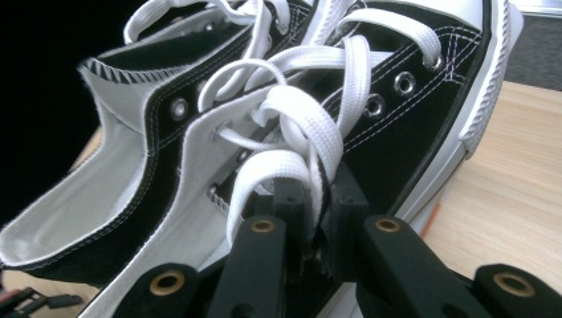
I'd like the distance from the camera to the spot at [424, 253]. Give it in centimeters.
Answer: 6.2 centimeters.
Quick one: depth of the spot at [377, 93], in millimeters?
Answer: 136 millimeters.
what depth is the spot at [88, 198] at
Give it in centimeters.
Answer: 17.3 centimeters.
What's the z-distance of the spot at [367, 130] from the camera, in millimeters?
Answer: 131 millimeters.
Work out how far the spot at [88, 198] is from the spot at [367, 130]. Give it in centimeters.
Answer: 16.6 centimeters.
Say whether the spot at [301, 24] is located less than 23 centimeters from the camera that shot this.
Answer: Yes.
